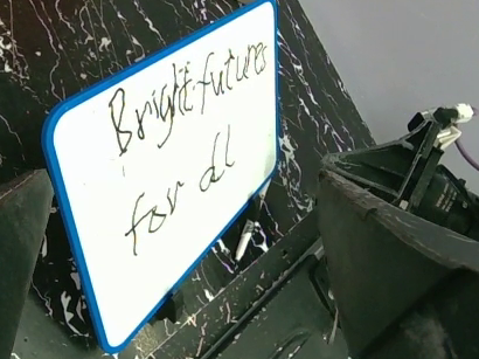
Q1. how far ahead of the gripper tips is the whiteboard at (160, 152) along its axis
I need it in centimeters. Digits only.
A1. 12.3

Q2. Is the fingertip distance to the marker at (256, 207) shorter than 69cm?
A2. Yes

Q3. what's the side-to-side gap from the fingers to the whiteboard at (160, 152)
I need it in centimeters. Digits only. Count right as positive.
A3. -1.7

